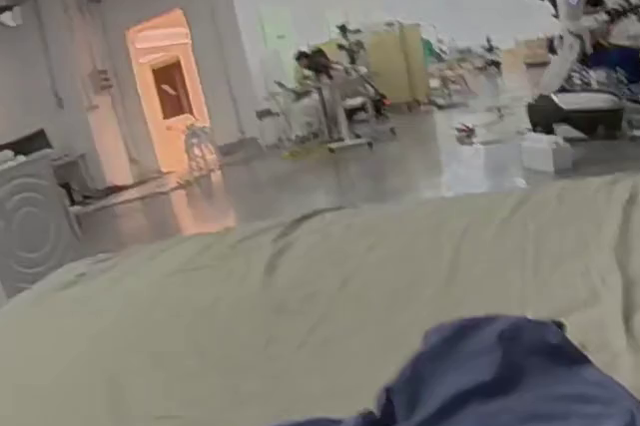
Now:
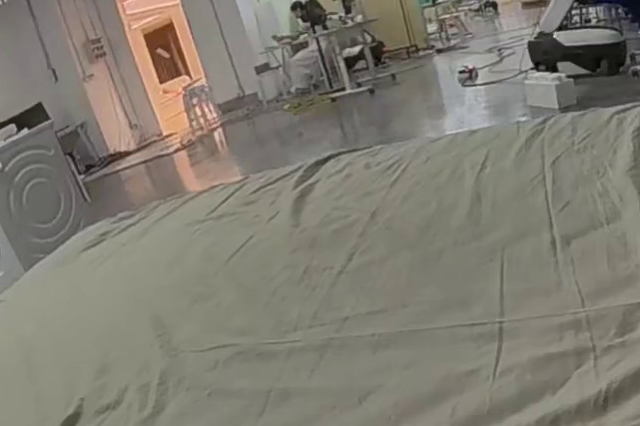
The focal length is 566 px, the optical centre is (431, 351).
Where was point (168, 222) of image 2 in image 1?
[146, 269]
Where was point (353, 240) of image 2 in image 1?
[322, 308]
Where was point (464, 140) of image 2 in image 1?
[451, 205]
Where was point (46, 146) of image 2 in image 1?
[40, 175]
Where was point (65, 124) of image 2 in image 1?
[65, 153]
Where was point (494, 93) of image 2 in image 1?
[491, 153]
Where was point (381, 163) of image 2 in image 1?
[363, 224]
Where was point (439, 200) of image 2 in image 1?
[415, 269]
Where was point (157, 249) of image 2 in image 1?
[129, 298]
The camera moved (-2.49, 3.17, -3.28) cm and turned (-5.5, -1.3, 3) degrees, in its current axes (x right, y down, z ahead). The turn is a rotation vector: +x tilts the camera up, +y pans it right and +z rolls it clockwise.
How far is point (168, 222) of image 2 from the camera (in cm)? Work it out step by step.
In image 1: (146, 269)
Lens distortion: too large to triangulate
Depth by eye: about 113.1 cm
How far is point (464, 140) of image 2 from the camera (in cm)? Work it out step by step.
In image 1: (451, 205)
Lens distortion: too large to triangulate
Depth by eye: about 105.4 cm
